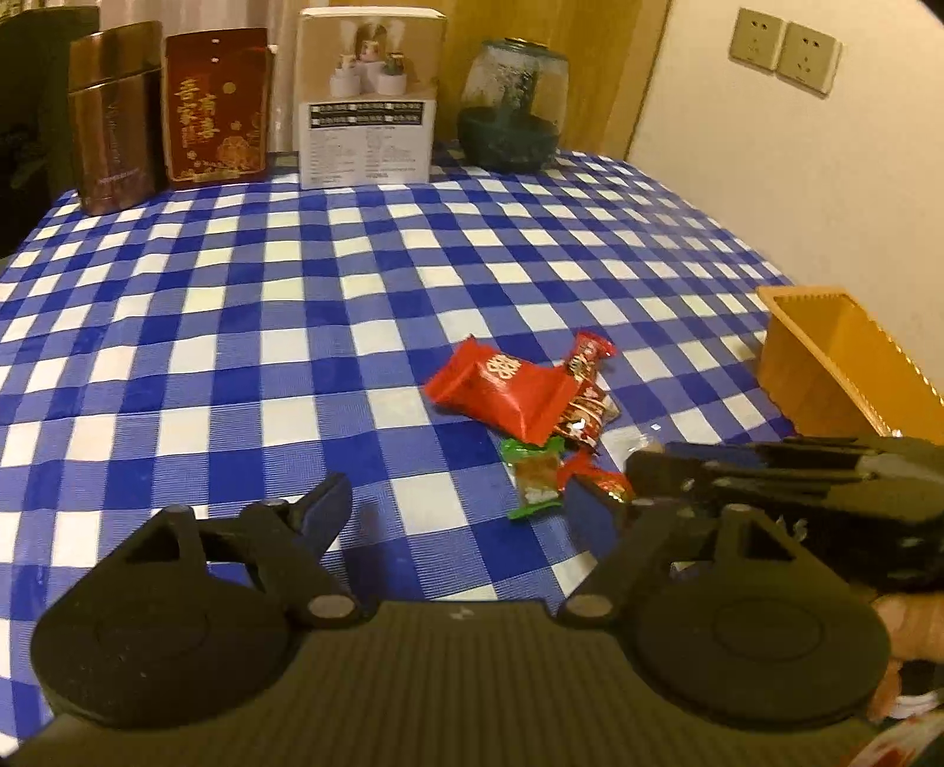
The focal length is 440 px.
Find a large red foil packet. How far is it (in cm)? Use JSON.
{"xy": [506, 392], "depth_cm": 20.6}
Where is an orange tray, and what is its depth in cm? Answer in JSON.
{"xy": [833, 371], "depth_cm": 19.6}
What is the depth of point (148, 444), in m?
0.175
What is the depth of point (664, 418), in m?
0.243
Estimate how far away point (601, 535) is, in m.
0.114
